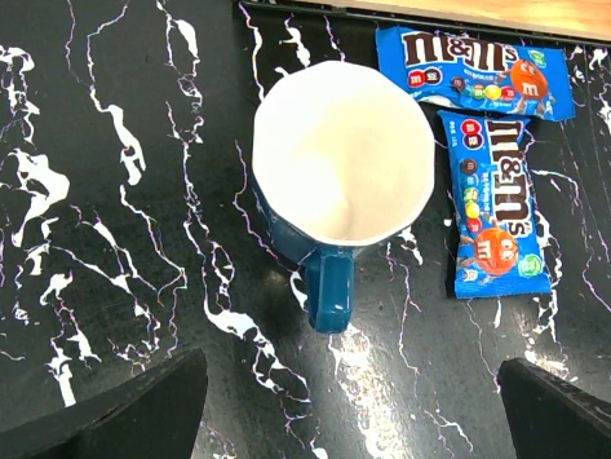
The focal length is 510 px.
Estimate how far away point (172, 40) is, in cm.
32.3
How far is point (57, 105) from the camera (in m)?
0.304
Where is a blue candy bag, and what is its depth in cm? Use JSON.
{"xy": [452, 71], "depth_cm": 33.5}
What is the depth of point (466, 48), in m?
0.341
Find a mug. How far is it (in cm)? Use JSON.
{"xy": [342, 142], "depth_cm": 24.3}
